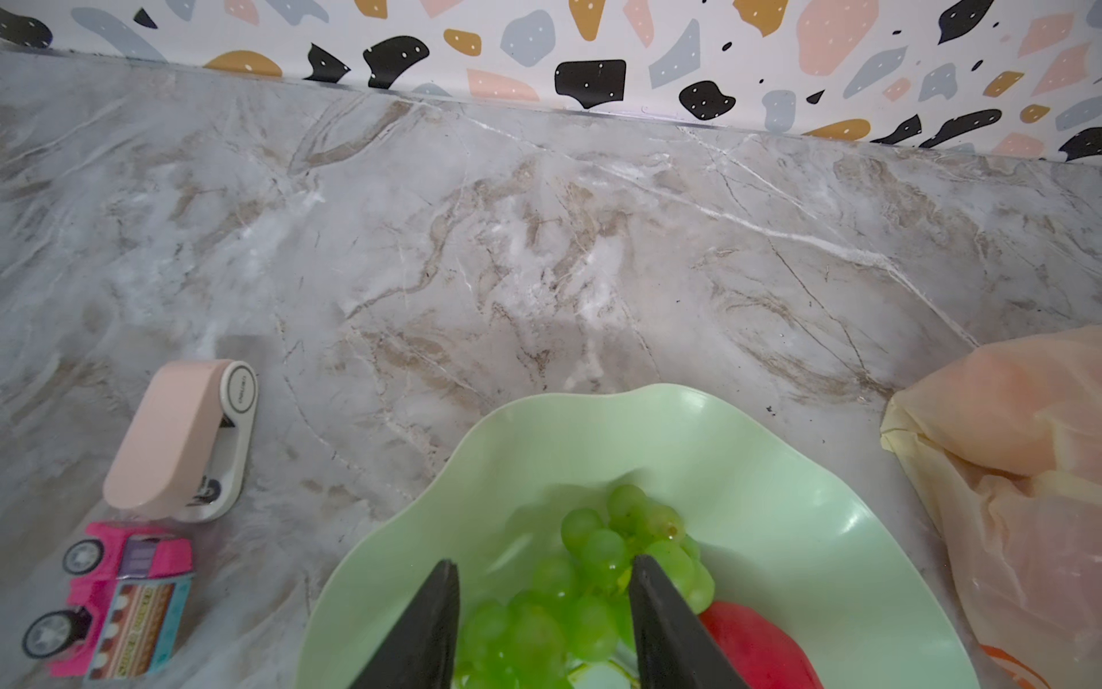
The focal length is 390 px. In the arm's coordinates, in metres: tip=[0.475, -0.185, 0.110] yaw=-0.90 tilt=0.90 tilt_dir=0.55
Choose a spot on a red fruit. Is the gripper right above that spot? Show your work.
Red fruit: at (771, 661)
Going straight down, the gripper lands at: (519, 564)
Error right in the image ≈ 0.082 m
Error up in the image ≈ -0.027 m
Image right, in the arm's axes = (cos(yaw), sin(yaw)) = (cos(-0.90), sin(-0.90)) = (0.622, -0.783)
Image up, in the arm's axes = (-sin(yaw), cos(yaw)) = (0.783, 0.622)
Move = error right * image right + error up * image up = 0.082 * (0.622, -0.783) + (-0.027) * (0.783, 0.622) = (0.030, -0.081) m
Target = tip + move = (0.475, -0.185) + (0.030, -0.081) = (0.505, -0.266) m
Distance to move = sqrt(0.030^2 + (-0.081)^2) = 0.086 m
Lined up (within 0.02 m)? 0.086 >= 0.02, so no
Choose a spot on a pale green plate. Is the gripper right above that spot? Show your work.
Pale green plate: at (801, 556)
Going straight down, the gripper lands at: (519, 564)
Error right in the image ≈ 0.114 m
Error up in the image ≈ 0.002 m
Image right, in the arm's axes = (cos(yaw), sin(yaw)) = (cos(-0.90), sin(-0.90)) = (0.622, -0.783)
Image up, in the arm's axes = (-sin(yaw), cos(yaw)) = (0.783, 0.622)
Move = error right * image right + error up * image up = 0.114 * (0.622, -0.783) + 0.002 * (0.783, 0.622) = (0.072, -0.088) m
Target = tip + move = (0.475, -0.185) + (0.072, -0.088) = (0.547, -0.273) m
Distance to move = sqrt(0.072^2 + (-0.088)^2) = 0.114 m
Lined up (within 0.02 m)? 0.114 >= 0.02, so no
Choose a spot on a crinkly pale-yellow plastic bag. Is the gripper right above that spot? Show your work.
Crinkly pale-yellow plastic bag: at (993, 432)
Going straight down, the gripper lands at: (519, 564)
Error right in the image ≈ 0.234 m
Error up in the image ≈ 0.054 m
Image right, in the arm's axes = (cos(yaw), sin(yaw)) = (cos(-0.90), sin(-0.90)) = (0.622, -0.783)
Image up, in the arm's axes = (-sin(yaw), cos(yaw)) = (0.783, 0.622)
Move = error right * image right + error up * image up = 0.234 * (0.622, -0.783) + 0.054 * (0.783, 0.622) = (0.188, -0.150) m
Target = tip + move = (0.475, -0.185) + (0.188, -0.150) = (0.663, -0.335) m
Distance to move = sqrt(0.188^2 + (-0.150)^2) = 0.241 m
Lined up (within 0.02 m)? 0.241 >= 0.02, so no
